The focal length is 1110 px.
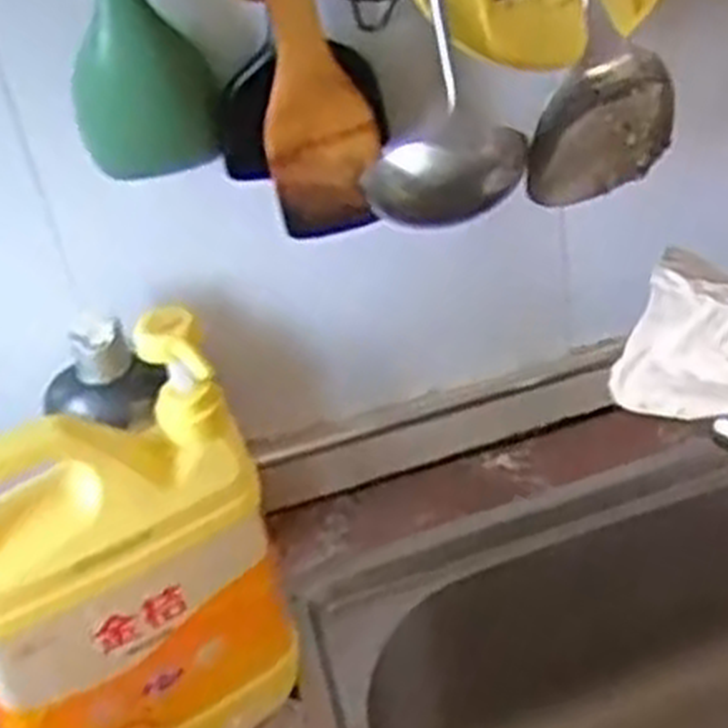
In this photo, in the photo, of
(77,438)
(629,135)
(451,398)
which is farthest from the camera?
(451,398)

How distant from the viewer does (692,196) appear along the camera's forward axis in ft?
2.521

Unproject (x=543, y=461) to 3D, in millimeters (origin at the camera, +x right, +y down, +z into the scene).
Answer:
(125, 68, 781)

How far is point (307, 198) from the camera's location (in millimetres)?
599

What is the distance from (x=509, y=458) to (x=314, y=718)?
233 millimetres

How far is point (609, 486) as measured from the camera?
739mm

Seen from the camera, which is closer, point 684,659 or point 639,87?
point 639,87

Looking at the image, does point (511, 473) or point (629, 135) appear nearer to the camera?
point (629, 135)

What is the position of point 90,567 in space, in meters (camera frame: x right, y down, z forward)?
(-0.122, 0.091, 0.546)

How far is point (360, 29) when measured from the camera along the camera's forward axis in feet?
2.000

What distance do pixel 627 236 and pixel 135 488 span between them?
16.61 inches

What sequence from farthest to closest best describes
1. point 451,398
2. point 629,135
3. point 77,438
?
point 451,398 > point 629,135 > point 77,438

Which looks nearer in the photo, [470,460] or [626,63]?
[626,63]

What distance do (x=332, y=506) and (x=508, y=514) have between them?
12.1 centimetres

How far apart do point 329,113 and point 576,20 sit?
0.139m

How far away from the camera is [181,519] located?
1.826ft

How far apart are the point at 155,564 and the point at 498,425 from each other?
312 millimetres

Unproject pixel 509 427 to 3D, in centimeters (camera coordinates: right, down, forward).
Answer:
(10.5, 4.5, 80.2)

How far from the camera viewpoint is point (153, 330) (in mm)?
527

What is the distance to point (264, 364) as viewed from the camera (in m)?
0.730

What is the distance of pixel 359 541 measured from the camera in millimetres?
759

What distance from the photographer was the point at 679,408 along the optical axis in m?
0.587

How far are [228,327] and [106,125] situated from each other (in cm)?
16.6
